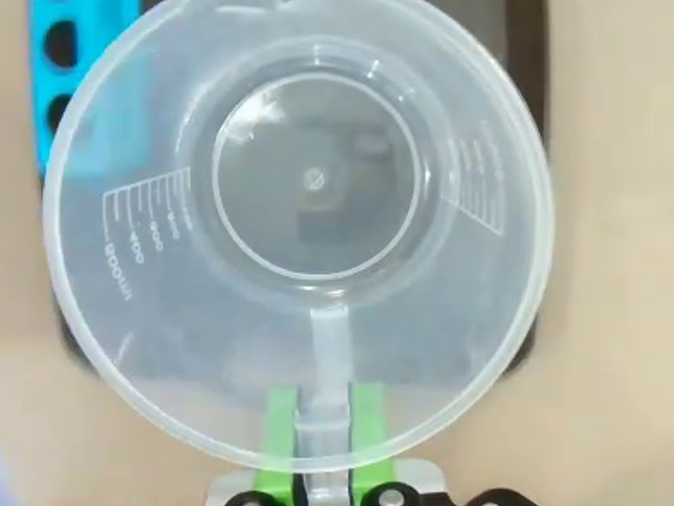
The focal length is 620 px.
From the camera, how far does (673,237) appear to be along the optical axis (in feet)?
1.179

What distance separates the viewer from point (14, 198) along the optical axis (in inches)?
14.46

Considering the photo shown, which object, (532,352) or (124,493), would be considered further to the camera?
(124,493)

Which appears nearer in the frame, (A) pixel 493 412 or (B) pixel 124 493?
(A) pixel 493 412

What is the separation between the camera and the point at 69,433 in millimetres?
415

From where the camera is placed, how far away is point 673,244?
1.182 ft

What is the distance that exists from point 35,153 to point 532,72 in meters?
0.300

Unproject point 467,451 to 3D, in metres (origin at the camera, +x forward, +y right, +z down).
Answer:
(0.404, 0.090, 0.134)

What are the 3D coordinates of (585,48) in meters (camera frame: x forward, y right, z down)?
(0.332, 0.147, -0.118)

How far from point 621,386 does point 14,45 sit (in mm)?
455

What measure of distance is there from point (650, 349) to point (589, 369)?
4.6 centimetres

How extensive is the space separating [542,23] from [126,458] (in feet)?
1.288

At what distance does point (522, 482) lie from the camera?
41.0cm

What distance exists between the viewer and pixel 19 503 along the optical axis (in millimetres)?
439

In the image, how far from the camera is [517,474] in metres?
0.408

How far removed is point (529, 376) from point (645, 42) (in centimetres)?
22.1

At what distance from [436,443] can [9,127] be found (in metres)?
0.349

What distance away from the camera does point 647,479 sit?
1.336ft

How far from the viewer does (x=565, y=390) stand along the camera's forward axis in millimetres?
389

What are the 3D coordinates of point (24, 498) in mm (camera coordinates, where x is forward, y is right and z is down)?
(437, -251, 202)
